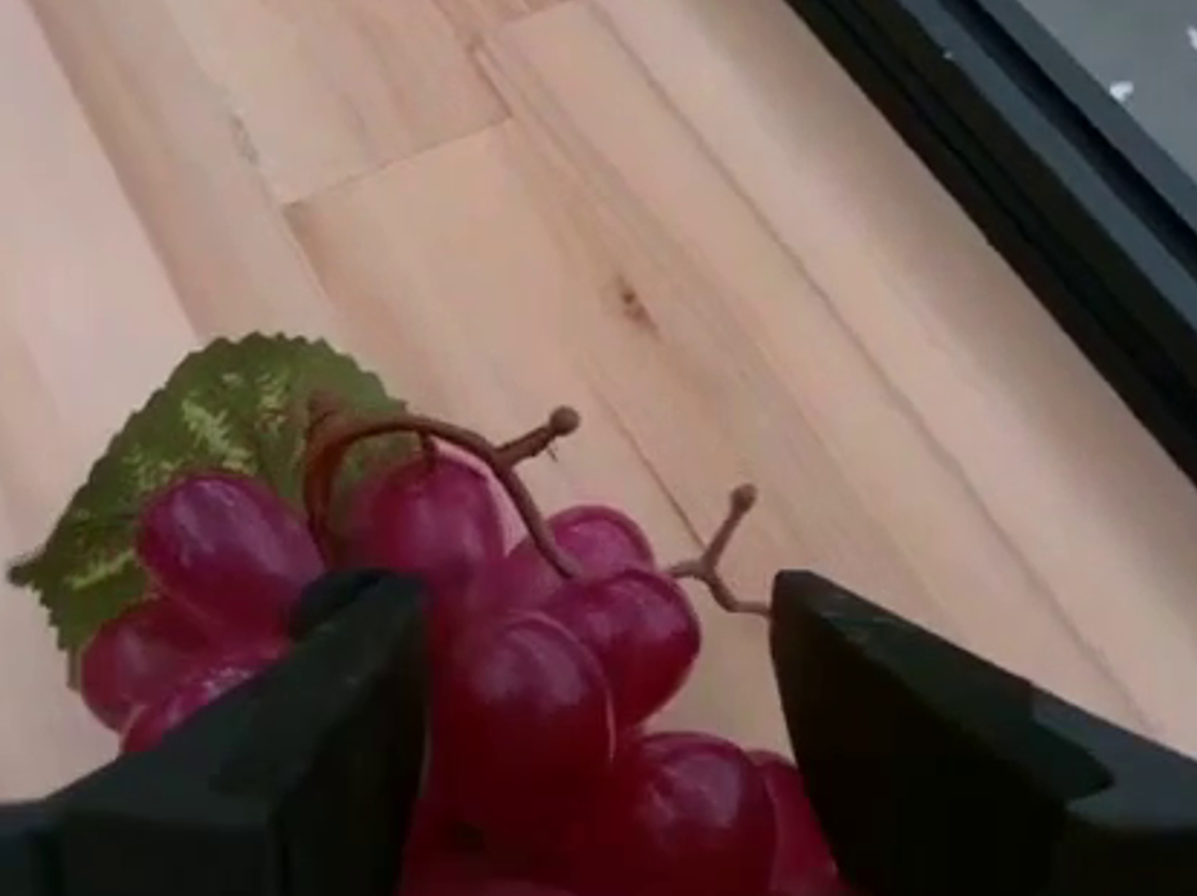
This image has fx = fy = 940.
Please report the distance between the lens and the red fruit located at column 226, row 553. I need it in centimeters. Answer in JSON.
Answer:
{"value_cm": 10.2}
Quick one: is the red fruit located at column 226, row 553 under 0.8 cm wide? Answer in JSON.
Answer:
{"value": false}
